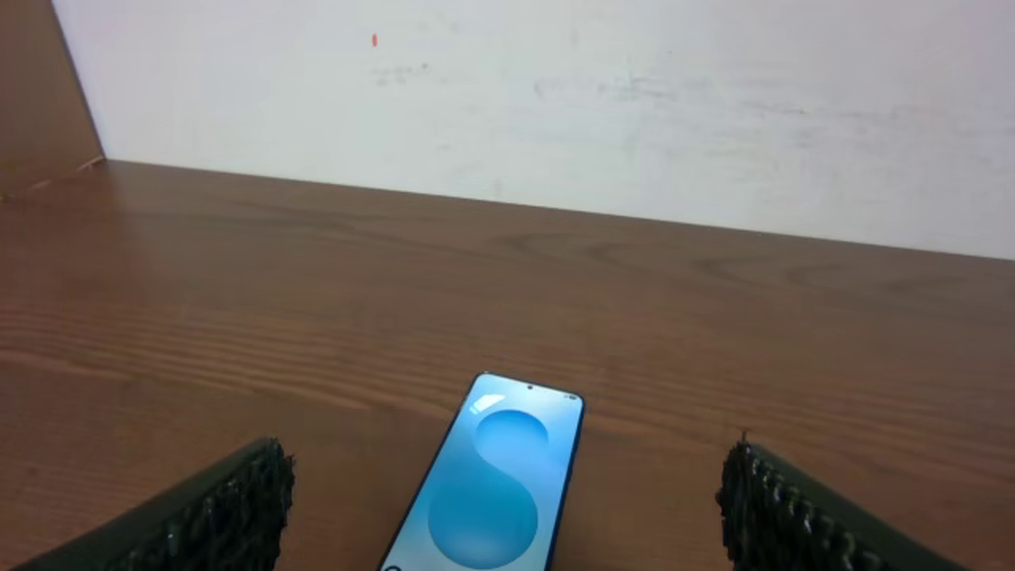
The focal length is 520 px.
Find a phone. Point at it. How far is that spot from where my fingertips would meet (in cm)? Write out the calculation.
Where the fingertips would meet: pixel (505, 468), depth ~ 9.5 cm
Phone: pixel (481, 521), depth ~ 25.9 cm
Ahead = object depth - fingertip depth = 25.9 - 9.5 = 16.4 cm
Right of the fingertips ~ -1.4 cm
Down from the fingertips ~ 8.5 cm
Distance = sqrt(ahead**2 + right**2 + down**2) = sqrt(16.4**2 + (-1.4)**2 + 8.5**2) = 18.5 cm
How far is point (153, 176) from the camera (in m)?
0.619
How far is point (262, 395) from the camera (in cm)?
33.1
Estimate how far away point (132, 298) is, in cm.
40.8
